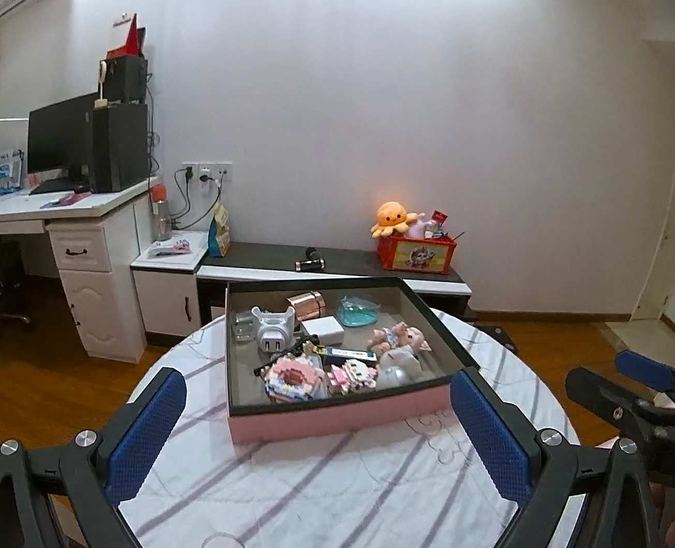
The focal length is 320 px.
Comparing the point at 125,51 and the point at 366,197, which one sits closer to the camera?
the point at 125,51

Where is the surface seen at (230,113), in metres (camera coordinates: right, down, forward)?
(-0.471, -0.733, 1.259)

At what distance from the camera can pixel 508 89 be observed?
4.206ft

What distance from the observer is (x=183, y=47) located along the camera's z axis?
3.529ft

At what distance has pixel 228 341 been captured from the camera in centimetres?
34.0

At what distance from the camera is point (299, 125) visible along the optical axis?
1.320m

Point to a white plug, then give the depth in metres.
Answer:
[274,328], 0.374 metres

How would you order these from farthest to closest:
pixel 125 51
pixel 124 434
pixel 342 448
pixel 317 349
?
pixel 125 51, pixel 317 349, pixel 342 448, pixel 124 434

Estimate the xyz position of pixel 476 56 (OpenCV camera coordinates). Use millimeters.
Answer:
(709, -1075, 1204)

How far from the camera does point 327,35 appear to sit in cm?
113.7

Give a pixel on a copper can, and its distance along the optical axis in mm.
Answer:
(306,306), 447 mm

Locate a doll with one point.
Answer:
(401, 339)

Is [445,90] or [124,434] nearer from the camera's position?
[124,434]

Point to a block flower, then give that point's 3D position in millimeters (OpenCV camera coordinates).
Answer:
(295, 380), at (-40, 102, 293)

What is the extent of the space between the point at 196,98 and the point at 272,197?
61.3 centimetres

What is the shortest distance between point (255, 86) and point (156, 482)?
1.455m

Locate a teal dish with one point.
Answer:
[358, 311]

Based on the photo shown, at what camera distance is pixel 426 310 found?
1.483 ft

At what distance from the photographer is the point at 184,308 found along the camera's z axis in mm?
1247

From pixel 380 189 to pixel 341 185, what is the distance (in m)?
0.191

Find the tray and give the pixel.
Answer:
(334, 416)

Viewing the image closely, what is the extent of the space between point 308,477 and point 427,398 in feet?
0.501

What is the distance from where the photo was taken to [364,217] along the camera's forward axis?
5.056ft
